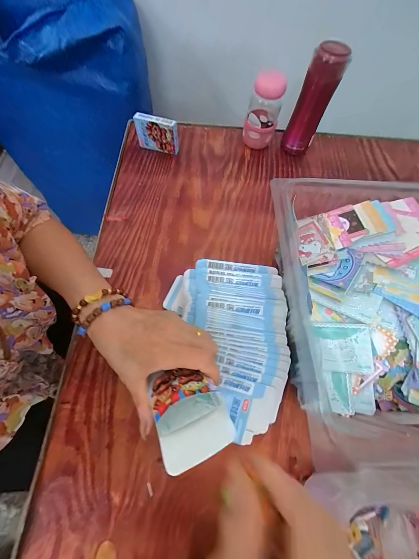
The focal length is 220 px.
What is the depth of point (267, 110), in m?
0.46
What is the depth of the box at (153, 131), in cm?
49.7
